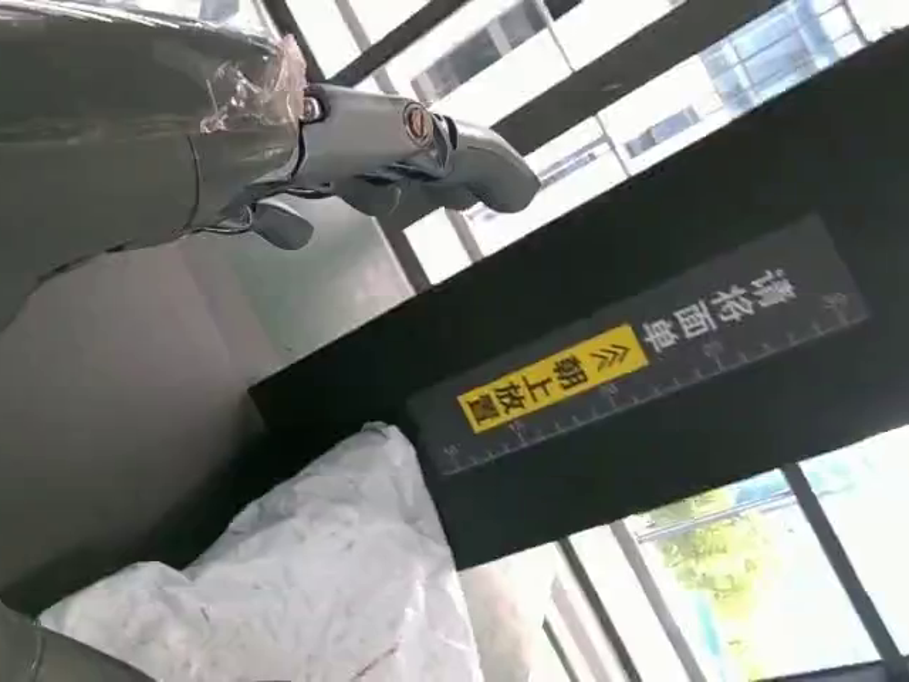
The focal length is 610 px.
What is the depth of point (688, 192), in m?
0.256
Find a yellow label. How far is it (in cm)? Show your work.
Position in the image: (604, 358)
Edge pixels: (464, 414), (638, 344)
Apparent span = √((638 − 464)² + (414 − 344)²) = 188 px
Actual span ≈ 9.0 cm
Depth = focal length × actual span ÷ apparent span = 610 × 9.0 ÷ 188 = 29.2 cm
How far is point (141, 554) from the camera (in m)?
0.257
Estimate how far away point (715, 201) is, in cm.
25.3
